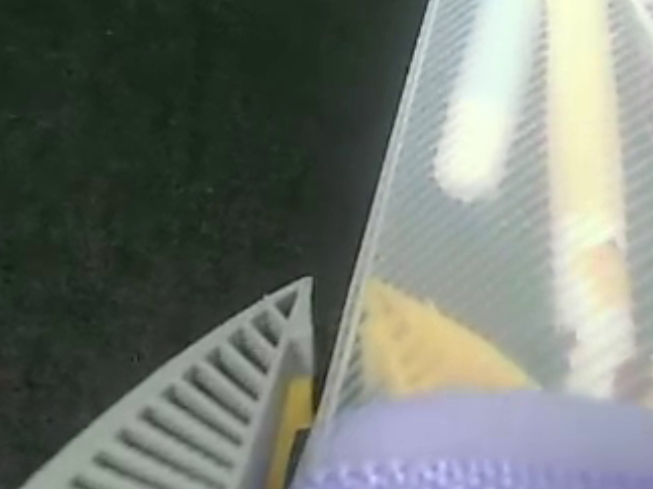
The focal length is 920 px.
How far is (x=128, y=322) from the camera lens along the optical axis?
0.849 feet

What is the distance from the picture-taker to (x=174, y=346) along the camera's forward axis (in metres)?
0.26

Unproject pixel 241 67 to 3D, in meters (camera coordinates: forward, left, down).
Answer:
(0.238, 0.022, -0.046)

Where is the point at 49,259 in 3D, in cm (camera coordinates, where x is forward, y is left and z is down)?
(25.7, 7.3, 0.4)

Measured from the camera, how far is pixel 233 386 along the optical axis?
0.10 m

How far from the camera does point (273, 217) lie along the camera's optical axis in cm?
24.7

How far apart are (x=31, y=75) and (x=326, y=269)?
91mm

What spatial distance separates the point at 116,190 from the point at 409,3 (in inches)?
3.61

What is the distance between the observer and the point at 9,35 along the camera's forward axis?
24.3 centimetres

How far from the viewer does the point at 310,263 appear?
0.818ft

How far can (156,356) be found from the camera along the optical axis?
0.26m

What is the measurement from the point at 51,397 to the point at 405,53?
13.5 centimetres

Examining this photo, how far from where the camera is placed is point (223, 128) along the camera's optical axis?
0.796 feet

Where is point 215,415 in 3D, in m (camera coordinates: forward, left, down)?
(0.096, 0.011, 0.017)

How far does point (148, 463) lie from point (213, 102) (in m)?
0.16

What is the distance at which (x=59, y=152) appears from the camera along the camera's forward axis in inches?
9.81

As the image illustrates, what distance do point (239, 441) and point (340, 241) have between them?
0.16 metres
